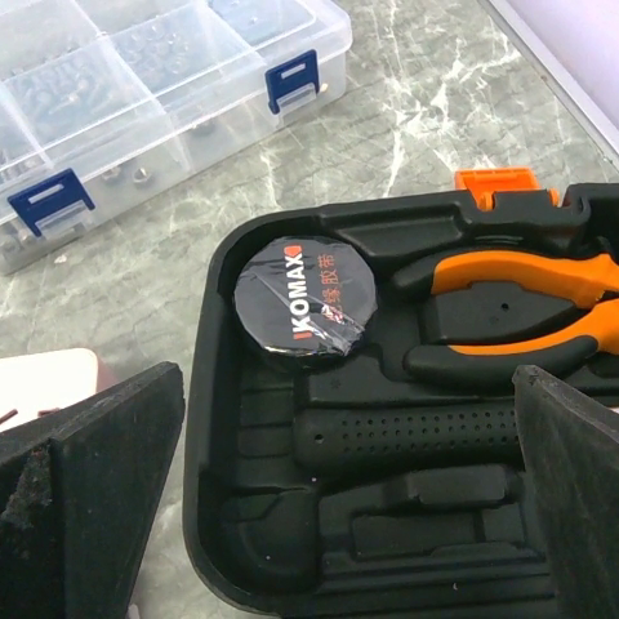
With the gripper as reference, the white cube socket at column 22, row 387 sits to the left.
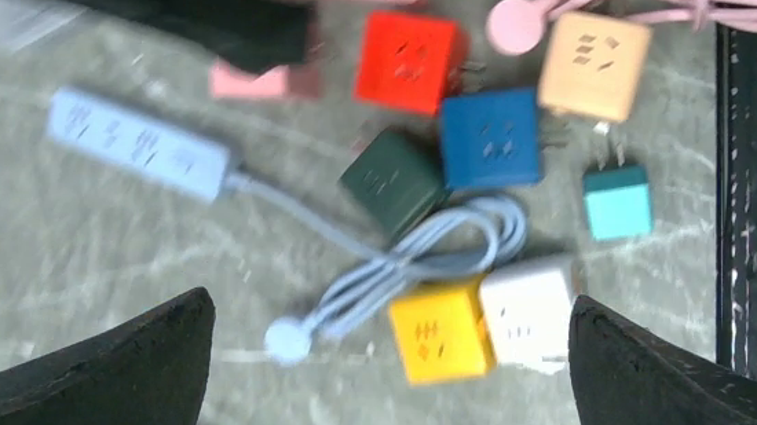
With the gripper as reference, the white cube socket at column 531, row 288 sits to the right.
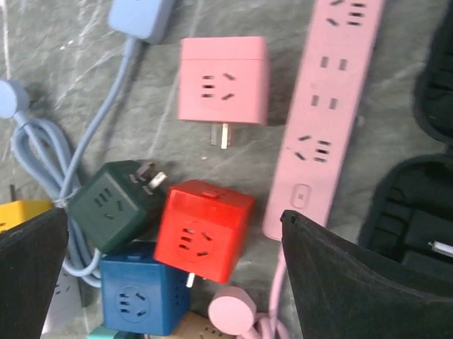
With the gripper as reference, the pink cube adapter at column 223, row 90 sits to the right.
